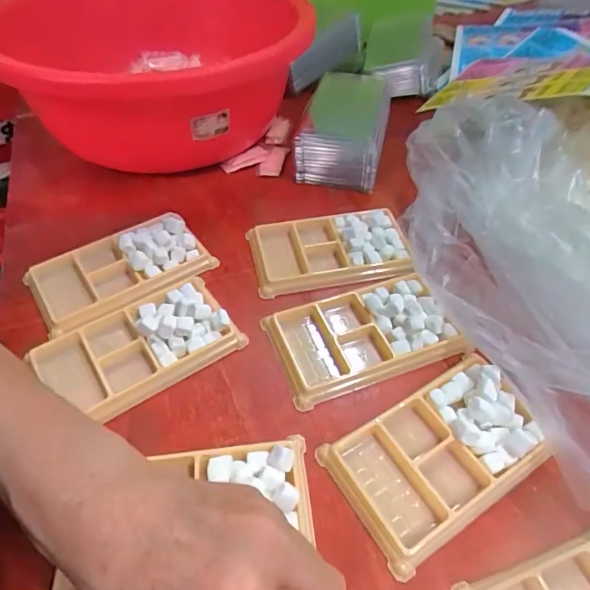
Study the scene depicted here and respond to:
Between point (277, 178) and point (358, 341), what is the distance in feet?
0.668

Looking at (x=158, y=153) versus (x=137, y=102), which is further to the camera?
(x=158, y=153)

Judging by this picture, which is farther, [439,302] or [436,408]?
[439,302]

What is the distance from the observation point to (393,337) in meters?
0.317

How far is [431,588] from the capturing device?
229 mm

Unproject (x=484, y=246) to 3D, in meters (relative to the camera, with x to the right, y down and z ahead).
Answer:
(0.137, -0.035, 0.321)

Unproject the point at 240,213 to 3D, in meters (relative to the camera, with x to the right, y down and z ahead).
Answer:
(-0.052, -0.078, 0.422)

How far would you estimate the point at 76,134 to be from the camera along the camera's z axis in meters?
0.401

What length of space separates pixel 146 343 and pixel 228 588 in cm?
19.1

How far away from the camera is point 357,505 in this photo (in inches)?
9.97

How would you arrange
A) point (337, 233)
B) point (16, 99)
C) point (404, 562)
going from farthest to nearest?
point (16, 99) → point (337, 233) → point (404, 562)

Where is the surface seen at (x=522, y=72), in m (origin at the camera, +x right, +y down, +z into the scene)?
(0.224, -0.219, 0.436)

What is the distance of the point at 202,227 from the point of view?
1.340 ft

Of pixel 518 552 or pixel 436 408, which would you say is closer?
pixel 518 552

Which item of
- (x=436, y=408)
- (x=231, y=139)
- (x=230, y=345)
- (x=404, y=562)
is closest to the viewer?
(x=404, y=562)

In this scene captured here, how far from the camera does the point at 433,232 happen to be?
0.355 meters

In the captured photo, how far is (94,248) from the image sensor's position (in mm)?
376

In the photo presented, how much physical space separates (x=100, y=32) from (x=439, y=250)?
18.81 inches

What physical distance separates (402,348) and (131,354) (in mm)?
192

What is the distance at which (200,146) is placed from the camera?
0.417 metres

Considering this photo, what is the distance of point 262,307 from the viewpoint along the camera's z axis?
350mm

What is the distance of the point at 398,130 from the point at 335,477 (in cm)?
37.2

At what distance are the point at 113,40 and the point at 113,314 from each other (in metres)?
0.395
